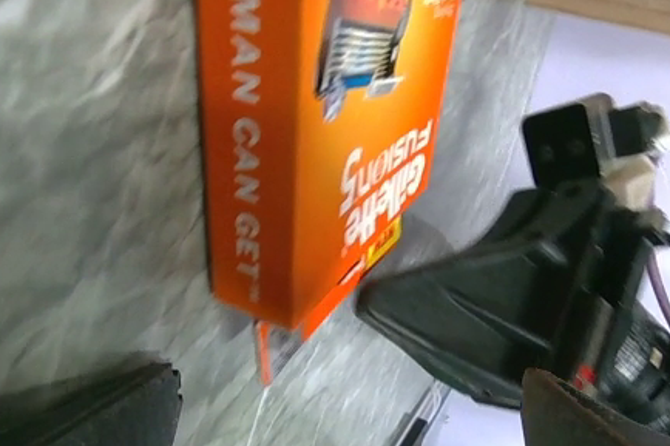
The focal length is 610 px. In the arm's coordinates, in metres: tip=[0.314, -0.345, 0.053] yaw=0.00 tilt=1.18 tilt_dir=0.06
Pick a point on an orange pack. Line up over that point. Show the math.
Orange pack: at (326, 30)
Going straight down, the gripper lands at: (203, 328)
Error right in the picture ≈ 0.027 m
Error up in the picture ≈ 0.072 m
Picture right, in the arm's axes = (cos(yaw), sin(yaw)) = (cos(0.00), sin(0.00)) = (1.000, 0.000)
Picture up, in the arm's axes = (-sin(yaw), cos(yaw)) = (0.000, 1.000)
Move = error right · picture right + error up · picture up = 0.027 · (1.000, 0.000) + 0.072 · (0.000, 1.000) = (0.027, 0.072) m
New position = tip + move = (0.314, -0.345) + (0.027, 0.072) = (0.341, -0.273) m
Distance to move = √(0.027² + 0.072²) = 0.077 m
Lined up before moving (within 0.02 m)? 0.077 ≥ 0.02, so no
